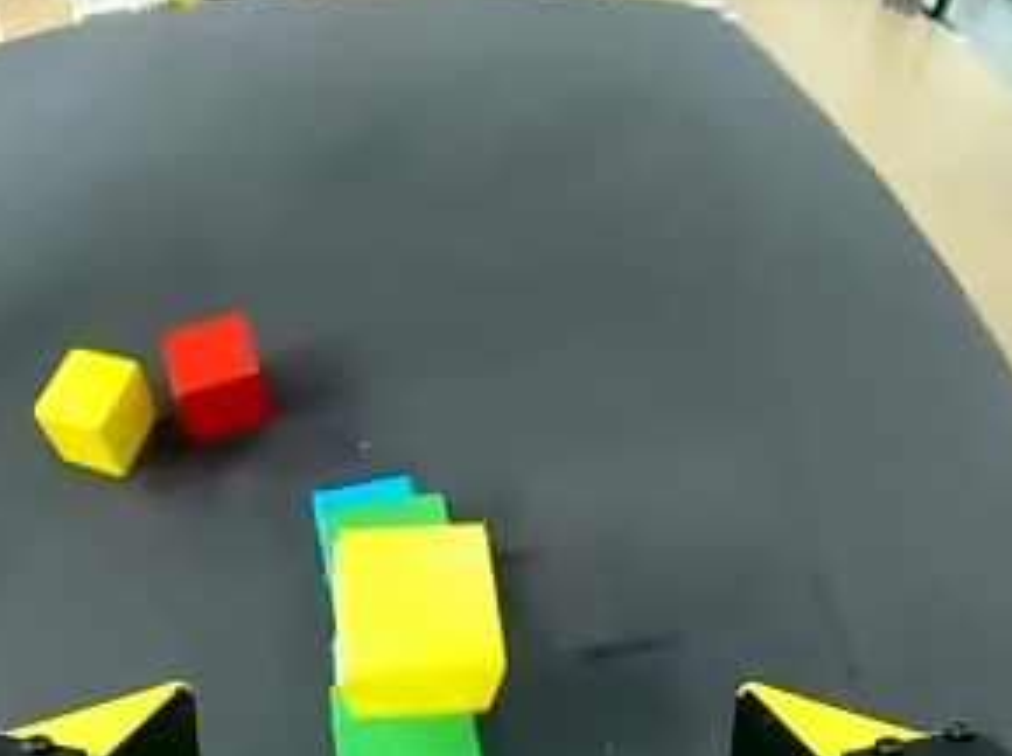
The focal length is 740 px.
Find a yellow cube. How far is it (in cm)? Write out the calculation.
Position in the image: (418, 603)
Edge pixels: (338, 625), (499, 618)
Apparent size = √((499 - 338)² + (625 - 618)²) = 161 px
Real size ≈ 2.9 cm
Depth = focal length × real size / apparent size = 740 × 2.9 / 161 = 13.3 cm
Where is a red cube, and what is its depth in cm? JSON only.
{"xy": [215, 376], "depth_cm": 23.6}
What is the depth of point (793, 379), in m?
0.299
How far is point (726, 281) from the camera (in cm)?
33.2
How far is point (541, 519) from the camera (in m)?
0.249
